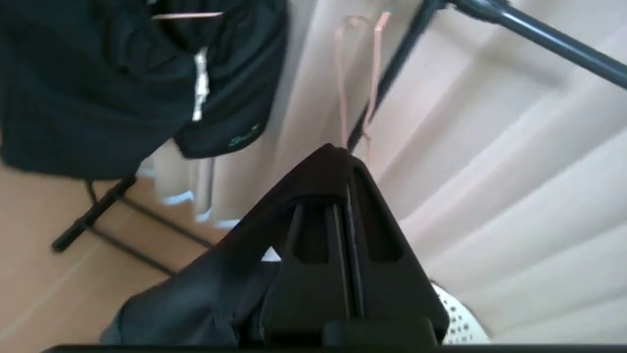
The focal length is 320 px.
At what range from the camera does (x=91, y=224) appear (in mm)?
1253

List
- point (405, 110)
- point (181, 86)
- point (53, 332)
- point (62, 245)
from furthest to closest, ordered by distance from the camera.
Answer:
point (62, 245) → point (53, 332) → point (405, 110) → point (181, 86)

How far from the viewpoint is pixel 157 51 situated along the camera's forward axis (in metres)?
0.50

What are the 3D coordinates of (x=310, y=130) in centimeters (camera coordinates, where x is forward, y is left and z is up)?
(86.2, 0.7, 11.7)

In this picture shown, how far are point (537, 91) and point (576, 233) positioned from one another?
1.307ft

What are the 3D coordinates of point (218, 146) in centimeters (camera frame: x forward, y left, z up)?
(81.3, 23.8, 7.1)

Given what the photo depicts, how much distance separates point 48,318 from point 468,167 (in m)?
1.34

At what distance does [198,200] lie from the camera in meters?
1.27

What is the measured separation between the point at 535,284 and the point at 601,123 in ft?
1.83

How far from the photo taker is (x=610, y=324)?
0.88 m

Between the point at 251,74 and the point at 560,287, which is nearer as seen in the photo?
the point at 251,74

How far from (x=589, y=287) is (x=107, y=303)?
147.5 centimetres

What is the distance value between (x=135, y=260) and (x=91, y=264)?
0.15 meters

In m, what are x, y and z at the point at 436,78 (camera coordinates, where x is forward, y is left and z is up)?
(0.645, -0.249, 0.193)

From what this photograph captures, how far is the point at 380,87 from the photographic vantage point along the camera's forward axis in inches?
17.40

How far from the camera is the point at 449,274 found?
41.33 inches

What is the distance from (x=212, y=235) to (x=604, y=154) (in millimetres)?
1279

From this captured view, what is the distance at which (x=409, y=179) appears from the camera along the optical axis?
0.84m

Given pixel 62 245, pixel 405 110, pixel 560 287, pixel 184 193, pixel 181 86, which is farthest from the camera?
pixel 184 193

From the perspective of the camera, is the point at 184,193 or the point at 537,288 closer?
the point at 537,288

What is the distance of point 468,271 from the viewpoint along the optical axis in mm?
999

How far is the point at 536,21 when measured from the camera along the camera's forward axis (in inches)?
12.97

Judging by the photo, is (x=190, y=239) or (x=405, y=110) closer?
(x=405, y=110)
